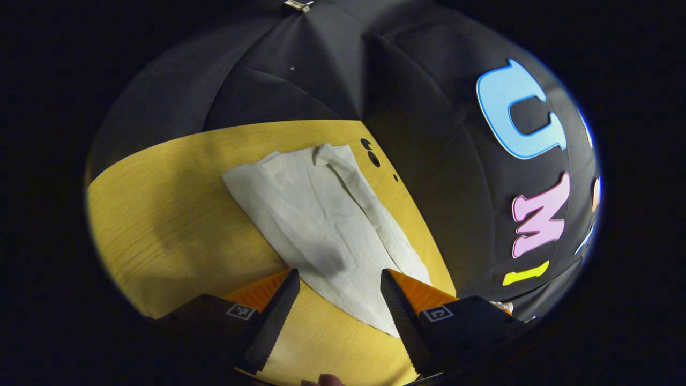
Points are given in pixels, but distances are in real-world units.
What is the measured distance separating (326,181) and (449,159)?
15.42 inches

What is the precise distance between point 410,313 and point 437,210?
0.574 metres

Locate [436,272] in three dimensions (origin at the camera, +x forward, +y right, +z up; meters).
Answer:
(0.502, 0.342, -0.315)

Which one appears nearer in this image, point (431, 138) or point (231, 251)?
point (231, 251)

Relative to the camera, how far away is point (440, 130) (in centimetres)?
38.3

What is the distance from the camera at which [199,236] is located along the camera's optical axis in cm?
9.4

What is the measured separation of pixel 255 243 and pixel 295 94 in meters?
0.496

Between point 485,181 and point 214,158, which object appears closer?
point 214,158

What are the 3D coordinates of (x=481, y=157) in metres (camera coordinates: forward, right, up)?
(0.343, 0.377, 0.118)

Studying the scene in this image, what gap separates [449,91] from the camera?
0.953ft

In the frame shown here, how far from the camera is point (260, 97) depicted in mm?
362

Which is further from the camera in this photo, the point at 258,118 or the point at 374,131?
the point at 374,131

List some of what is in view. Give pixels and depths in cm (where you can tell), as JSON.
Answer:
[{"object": "table", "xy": [171, 214]}, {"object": "cuffs", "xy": [300, 161], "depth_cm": 21.0}, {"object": "white trousers", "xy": [321, 225], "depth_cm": 18.5}]

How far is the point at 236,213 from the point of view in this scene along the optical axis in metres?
0.128

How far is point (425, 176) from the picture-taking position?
0.510 m

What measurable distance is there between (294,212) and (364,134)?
42.6cm

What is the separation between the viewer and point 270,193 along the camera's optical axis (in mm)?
153

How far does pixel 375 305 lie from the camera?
0.182 m
